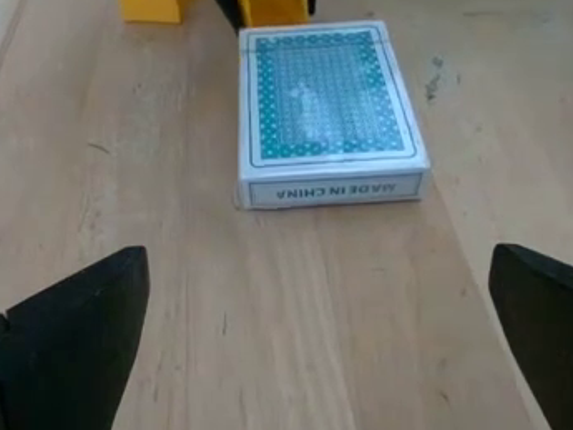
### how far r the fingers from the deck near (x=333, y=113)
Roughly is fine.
4 inches

